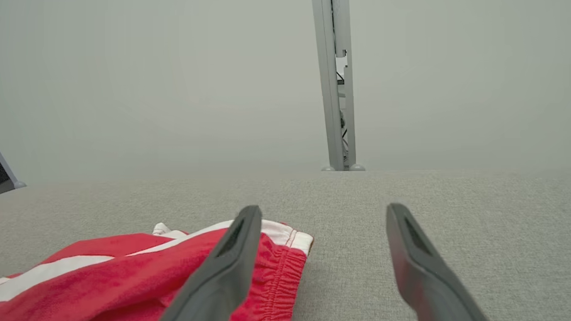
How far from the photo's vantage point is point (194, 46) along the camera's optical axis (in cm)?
67.8

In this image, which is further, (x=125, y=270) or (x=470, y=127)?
(x=470, y=127)

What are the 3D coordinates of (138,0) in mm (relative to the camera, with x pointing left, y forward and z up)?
(298, 660, 326)

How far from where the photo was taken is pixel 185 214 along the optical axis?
0.381 meters

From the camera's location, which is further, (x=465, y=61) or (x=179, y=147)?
(x=179, y=147)

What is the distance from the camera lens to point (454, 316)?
62mm

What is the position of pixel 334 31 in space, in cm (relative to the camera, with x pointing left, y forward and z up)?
(-9.6, 60.5, 25.4)

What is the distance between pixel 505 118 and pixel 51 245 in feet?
2.521

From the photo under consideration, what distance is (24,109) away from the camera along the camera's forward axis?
0.852m

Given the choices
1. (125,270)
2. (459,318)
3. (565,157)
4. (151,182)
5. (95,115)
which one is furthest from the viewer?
(95,115)

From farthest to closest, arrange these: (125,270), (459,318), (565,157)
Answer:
(565,157)
(125,270)
(459,318)

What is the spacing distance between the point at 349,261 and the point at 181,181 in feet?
1.024

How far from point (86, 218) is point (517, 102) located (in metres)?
0.758

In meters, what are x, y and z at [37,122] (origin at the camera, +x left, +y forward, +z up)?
(0.646, 0.865, 0.099)

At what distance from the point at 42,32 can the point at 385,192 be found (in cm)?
83.1

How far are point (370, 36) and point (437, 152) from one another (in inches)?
11.55

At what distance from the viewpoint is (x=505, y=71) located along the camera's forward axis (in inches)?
21.96

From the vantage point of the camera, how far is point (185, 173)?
0.836m

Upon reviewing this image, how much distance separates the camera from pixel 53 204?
48.7cm

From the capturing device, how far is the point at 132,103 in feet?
2.535

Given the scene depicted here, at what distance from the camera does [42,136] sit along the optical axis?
0.881 m

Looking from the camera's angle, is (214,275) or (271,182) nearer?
(214,275)

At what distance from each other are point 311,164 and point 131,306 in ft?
1.865
